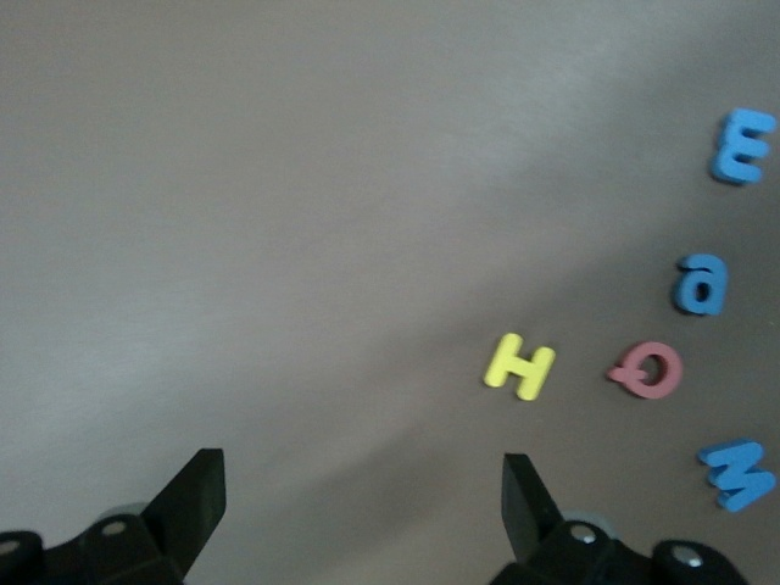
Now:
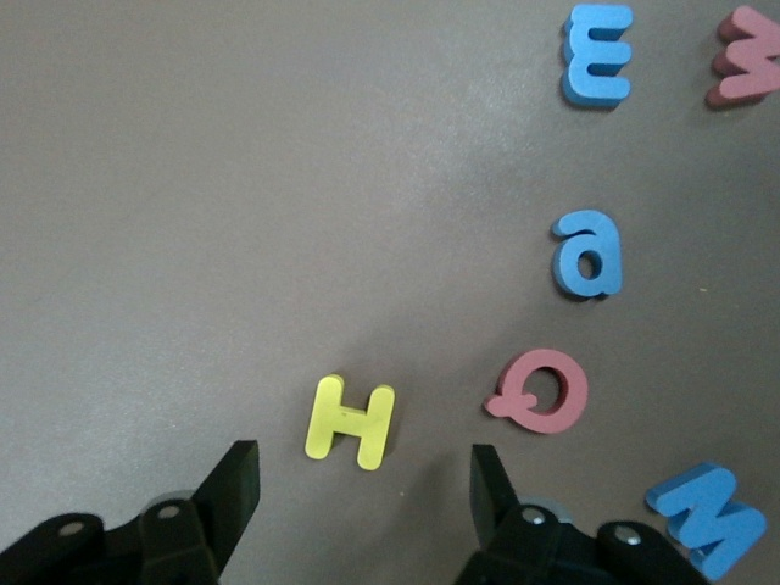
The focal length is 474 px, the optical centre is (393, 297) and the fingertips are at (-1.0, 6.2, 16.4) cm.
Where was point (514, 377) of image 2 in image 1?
[632, 357]
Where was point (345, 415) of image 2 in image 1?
[517, 361]
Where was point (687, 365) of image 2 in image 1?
[752, 370]
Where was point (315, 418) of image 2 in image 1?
[495, 360]
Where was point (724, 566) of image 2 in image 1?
[740, 505]
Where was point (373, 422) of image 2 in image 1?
[535, 369]
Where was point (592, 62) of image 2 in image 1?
[738, 152]
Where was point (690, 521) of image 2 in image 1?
[725, 472]
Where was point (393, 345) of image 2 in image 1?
[554, 322]
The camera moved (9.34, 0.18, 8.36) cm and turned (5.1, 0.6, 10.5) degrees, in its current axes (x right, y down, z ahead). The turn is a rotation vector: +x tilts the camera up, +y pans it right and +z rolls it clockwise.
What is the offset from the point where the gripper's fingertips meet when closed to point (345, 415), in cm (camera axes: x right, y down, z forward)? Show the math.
Same point in image 1: (517, 361)
Lens distortion: small
With the camera's turn undone = (517, 361) rotated by (-5.1, -0.6, -10.5) degrees = (527, 380)
Parallax in x = 527 - 345 = 182 px
Pixels from centre = 527 - 393 = 134 px
Depth = (focal length * move right - pixels from centre * move ahead) / parallax = (474 * 9.34 - 134 * 8.36) / 182 = (4427.16 - 1120.24) / 182 = 3306.92 / 182 = 18.2 cm
Right of the camera = (x - centre x) * depth / focal length = (345 - 393) * 18.2 / 474 = -1.8 cm
Down from the camera = (y - centre y) * depth / focal length = (415 - 297) * 18.2 / 474 = 4.5 cm
Offset = (right, down, depth) - fingertips = (-1.8, 4.5, 18.2) - (-1.0, 6.2, 16.4) = (-0.8, -1.7, 1.8) cm
Would the fingertips close on that exact spot? no
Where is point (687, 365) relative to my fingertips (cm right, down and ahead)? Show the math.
Same point in image 1: (752, 370)
Lens distortion: small
With the camera's turn undone = (752, 370) rotated by (-5.1, -0.6, -10.5) degrees = (759, 346)
Parallax in x = 759 - 687 = 72 px
Pixels from centre = 759 - 393 = 366 px
Depth = (focal length * move right - pixels from centre * move ahead) / parallax = (474 * 9.34 - 366 * 8.36) / 72 = (4427.16 - 3059.76) / 72 = 1367.4 / 72 = 19.0 cm
Right of the camera = (x - centre x) * depth / focal length = (687 - 393) * 19.0 / 474 = 11.8 cm
Down from the camera = (y - centre y) * depth / focal length = (365 - 297) * 19.0 / 474 = 2.7 cm
Offset = (right, down, depth) - fingertips = (11.8, 2.7, 19.0) - (-1.0, 6.2, 16.4) = (12.8, -3.5, 2.6) cm
Would the fingertips close on that exact spot? no
